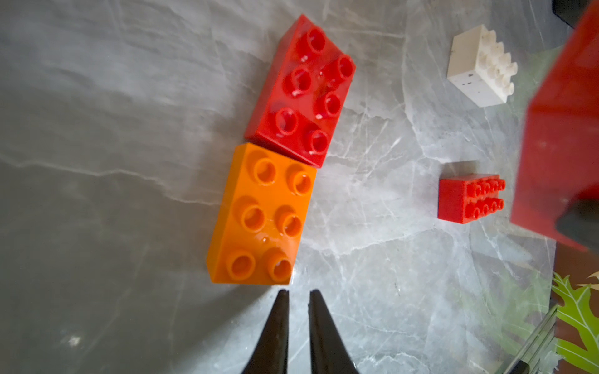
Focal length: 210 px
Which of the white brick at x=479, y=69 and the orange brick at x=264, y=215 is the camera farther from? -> The white brick
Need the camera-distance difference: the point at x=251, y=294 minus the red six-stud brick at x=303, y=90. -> Approximately 0.8 inches
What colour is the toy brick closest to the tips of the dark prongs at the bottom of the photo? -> The brick closest to the dark prongs is orange.
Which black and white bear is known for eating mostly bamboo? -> The giant panda is known for eating mostly bamboo.
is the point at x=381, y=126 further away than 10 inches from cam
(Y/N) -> N
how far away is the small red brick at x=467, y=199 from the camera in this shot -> Approximately 6.4 inches
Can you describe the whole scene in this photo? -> Several studded toy bricks in red, orange and white lie on a shiny grey surface with pale, marble-like veins. Two dark prongs reach in from the bottom edge, and a large blurry red object is at the right edge. Some green leaves show in the lower right corner.
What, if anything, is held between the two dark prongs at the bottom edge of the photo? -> Nothing between them
